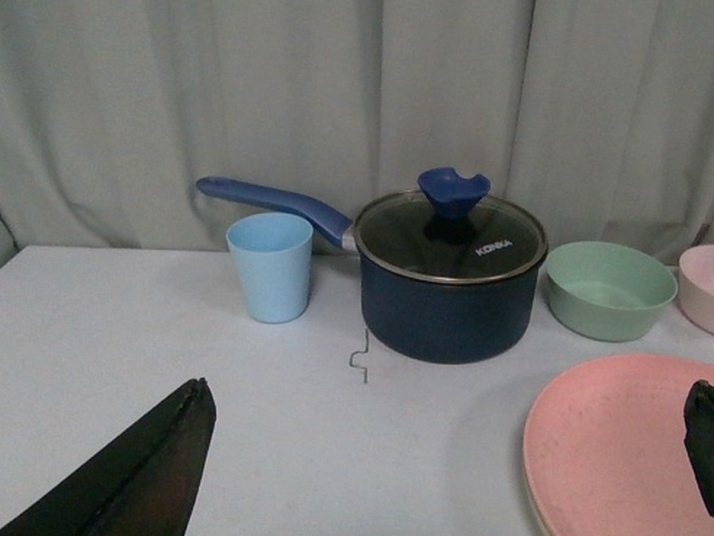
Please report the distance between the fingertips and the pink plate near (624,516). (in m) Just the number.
0.324
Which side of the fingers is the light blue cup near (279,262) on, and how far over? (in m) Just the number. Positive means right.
-0.098
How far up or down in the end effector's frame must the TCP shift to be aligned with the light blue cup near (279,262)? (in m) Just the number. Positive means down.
0.178
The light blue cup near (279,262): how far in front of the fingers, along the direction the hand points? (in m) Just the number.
0.352
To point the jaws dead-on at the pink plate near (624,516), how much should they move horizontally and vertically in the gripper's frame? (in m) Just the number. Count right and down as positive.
0.141, 0.247
